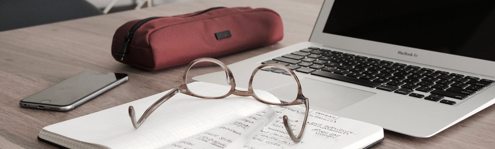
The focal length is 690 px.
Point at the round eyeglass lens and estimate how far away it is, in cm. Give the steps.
Location: (212, 76)
Opposite edges: (187, 72), (230, 87)
Size in pixels = √((230 - 187)² + (87 - 72)²) = 46 px
True size ≈ 4.5 cm
Distance from the camera = focal length × true size / size in pixels = 690 × 4.5 / 46 = 67.5 cm
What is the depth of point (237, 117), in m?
0.550
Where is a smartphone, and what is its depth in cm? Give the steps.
Location: (73, 91)
Opposite edges: (21, 106), (126, 74)
Size in pixels = √((126 - 21)² + (106 - 74)²) = 110 px
True size ≈ 10.4 cm
Distance from the camera = focal length × true size / size in pixels = 690 × 10.4 / 110 = 65.2 cm
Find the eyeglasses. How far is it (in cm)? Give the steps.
Location: (231, 92)
Opposite edges: (128, 106), (307, 98)
Size in pixels = √((307 - 128)² + (106 - 98)²) = 179 px
True size ≈ 14.8 cm
Distance from the camera = focal length × true size / size in pixels = 690 × 14.8 / 179 = 57.1 cm
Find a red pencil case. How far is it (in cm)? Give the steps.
Location: (195, 37)
Opposite edges: (112, 48), (281, 23)
Size in pixels = √((281 - 112)² + (48 - 23)²) = 171 px
True size ≈ 18.8 cm
Distance from the camera = focal length × true size / size in pixels = 690 × 18.8 / 171 = 75.9 cm
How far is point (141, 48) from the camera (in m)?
0.714
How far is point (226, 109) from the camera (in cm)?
55.4
